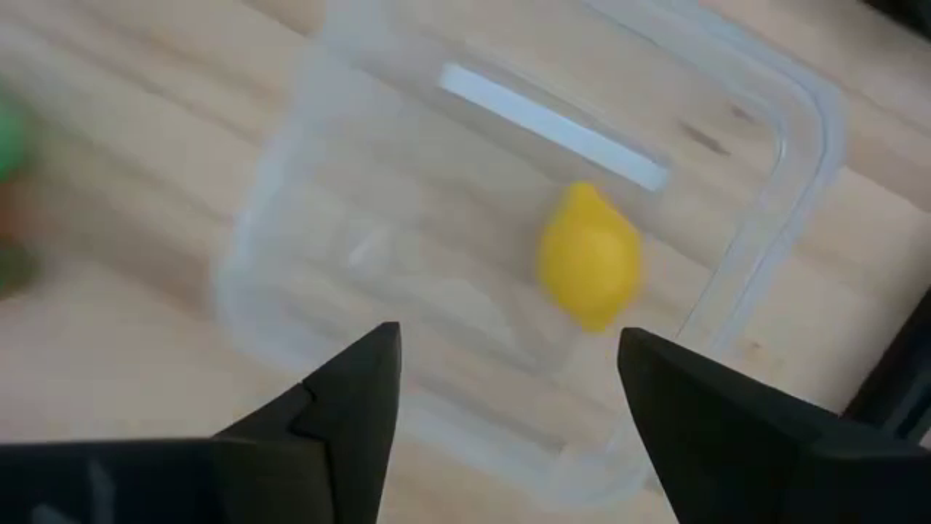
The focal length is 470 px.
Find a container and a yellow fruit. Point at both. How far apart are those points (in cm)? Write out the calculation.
Container: at (476, 102), depth ≈ 22.0 cm
Yellow fruit: at (589, 242), depth ≈ 19.7 cm
Difference in the image plane ≈ 8.1 cm
Depth difference = 22.0 − 19.7 = 2.3 cm
Total distance = √(difference in the image plane² + depth difference²) = √(8.1² + 2.3²) = 8.4 cm
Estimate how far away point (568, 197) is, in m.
0.22
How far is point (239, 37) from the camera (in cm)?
21.9
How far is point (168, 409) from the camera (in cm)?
24.1
